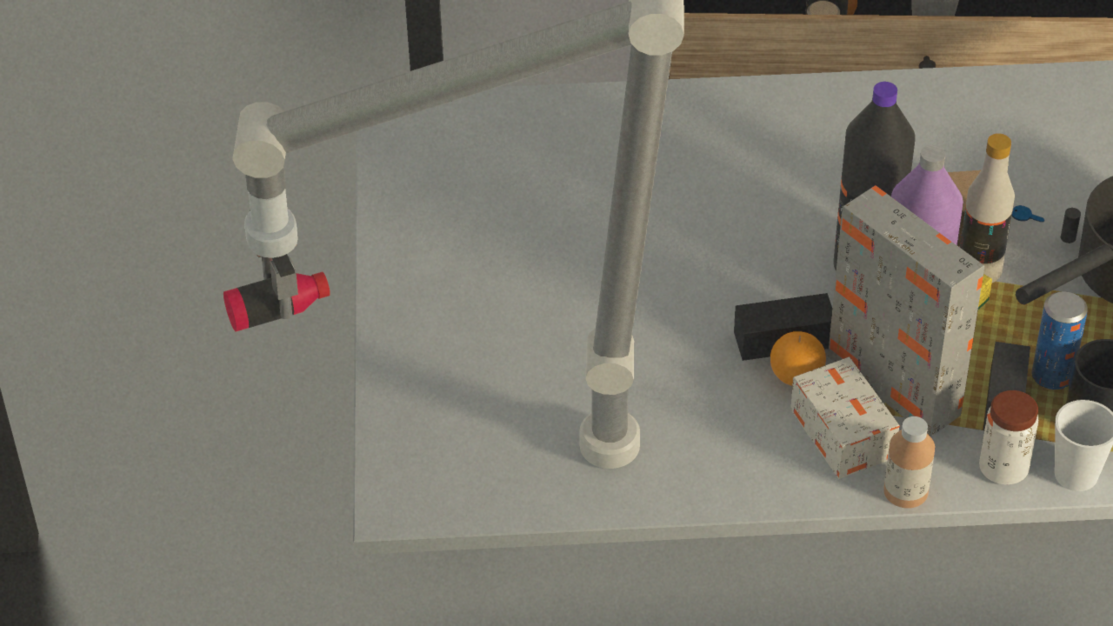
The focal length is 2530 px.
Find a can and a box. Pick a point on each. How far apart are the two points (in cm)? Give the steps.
Can: pixel (1058, 340), depth ≈ 313.7 cm
Box: pixel (904, 308), depth ≈ 305.6 cm
Difference across the image ≈ 20.6 cm
Depth difference = 313.7 - 305.6 = 8.1 cm
Straight-line distance = √(difference across the image² + depth difference²) = √(20.6² + 8.1²) = 22.1 cm
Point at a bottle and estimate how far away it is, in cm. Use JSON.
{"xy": [266, 302], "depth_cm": 294.3}
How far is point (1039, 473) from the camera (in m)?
3.119
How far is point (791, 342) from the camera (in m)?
3.187
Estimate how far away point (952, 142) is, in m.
3.525
